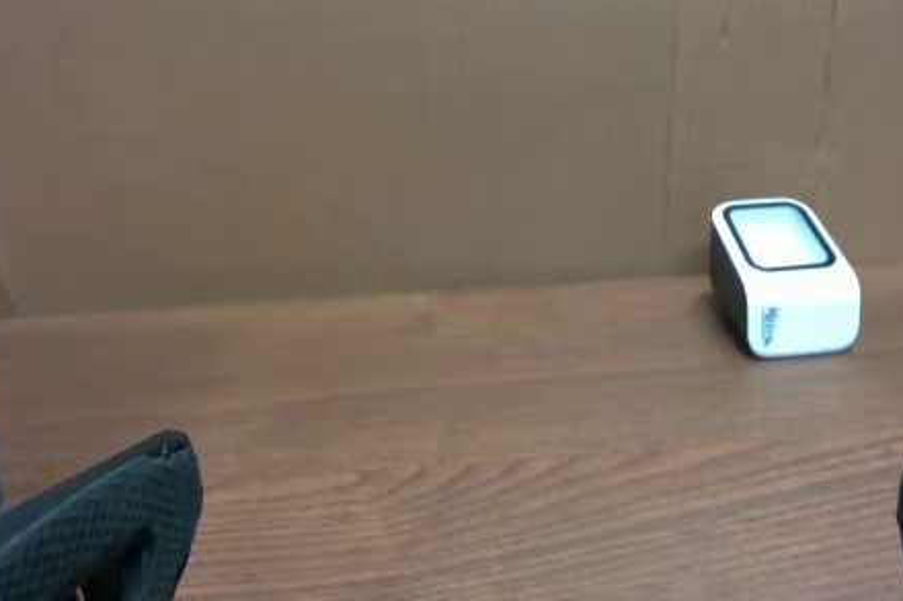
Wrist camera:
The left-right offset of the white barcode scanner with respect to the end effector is 7.2 inches to the right.
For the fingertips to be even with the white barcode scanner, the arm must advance 14.2 inches.
